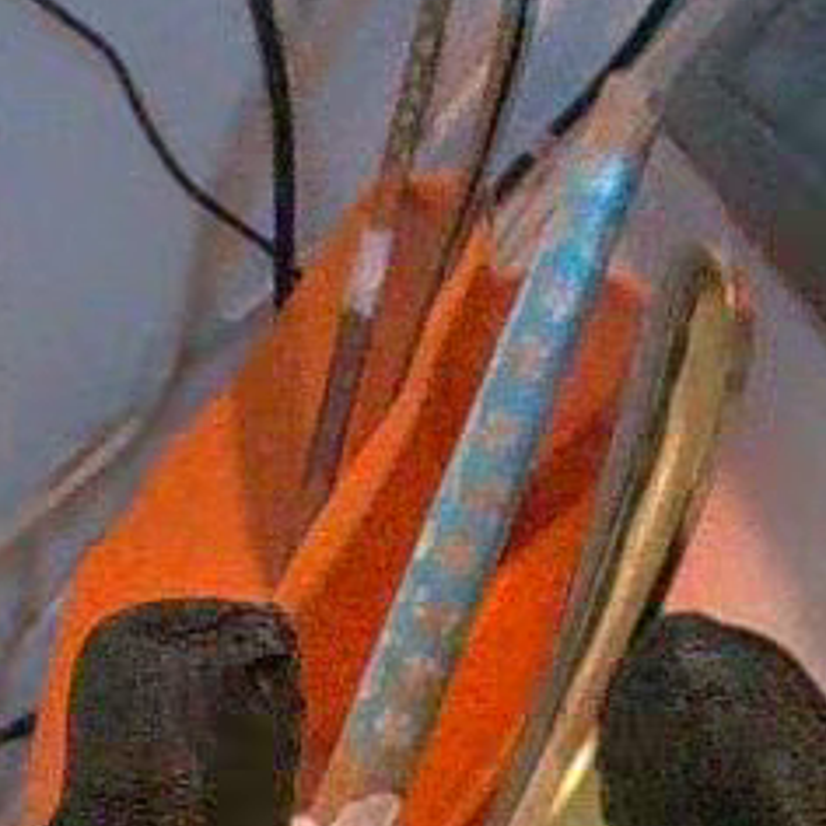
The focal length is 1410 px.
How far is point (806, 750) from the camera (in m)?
0.079
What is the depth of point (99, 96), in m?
0.466
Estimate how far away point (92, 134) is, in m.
0.473
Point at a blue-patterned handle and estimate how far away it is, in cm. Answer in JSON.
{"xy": [463, 533], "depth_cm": 14.2}
